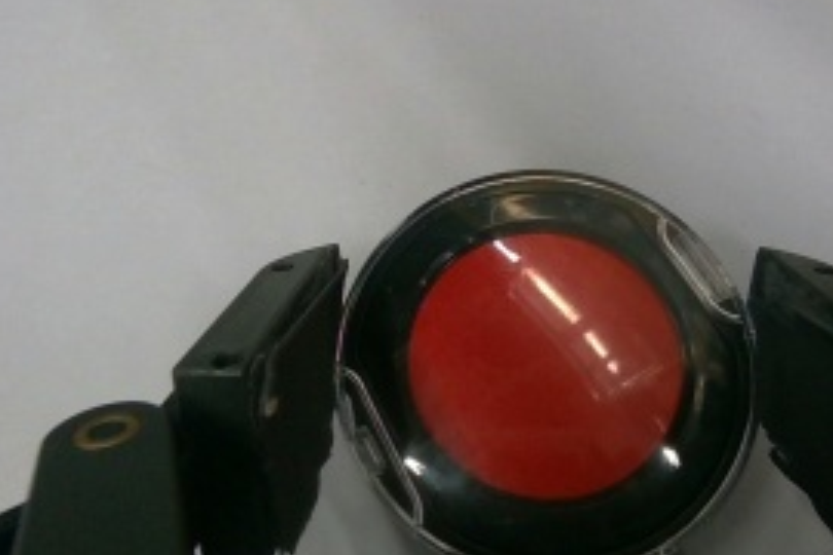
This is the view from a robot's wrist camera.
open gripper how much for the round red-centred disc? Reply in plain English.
The physical width of the round red-centred disc comes out to 3.3 cm.

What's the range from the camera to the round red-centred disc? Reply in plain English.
In camera coordinates, the round red-centred disc has a depth of 8.3 cm.

